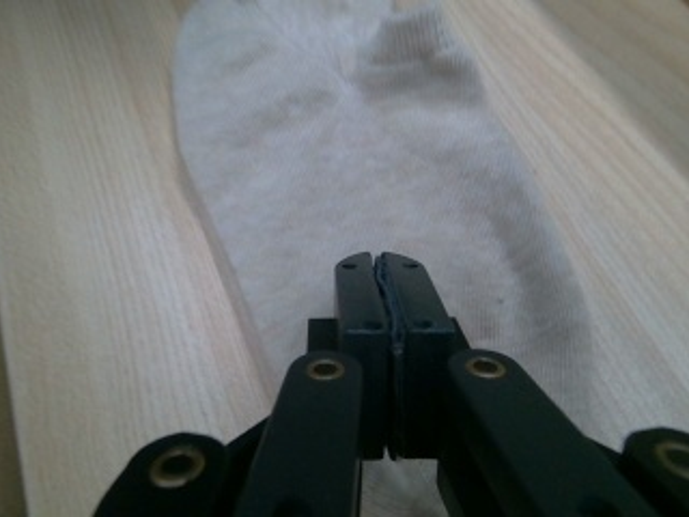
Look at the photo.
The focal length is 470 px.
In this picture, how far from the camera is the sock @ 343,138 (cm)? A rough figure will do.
15 centimeters.

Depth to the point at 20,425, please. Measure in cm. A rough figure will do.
12 centimeters.

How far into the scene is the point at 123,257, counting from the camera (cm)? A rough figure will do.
14 centimeters.

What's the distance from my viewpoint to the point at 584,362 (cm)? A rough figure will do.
12 centimeters.

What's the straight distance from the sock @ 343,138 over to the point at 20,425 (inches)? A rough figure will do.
5 inches.

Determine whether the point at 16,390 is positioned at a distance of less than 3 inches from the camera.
No.

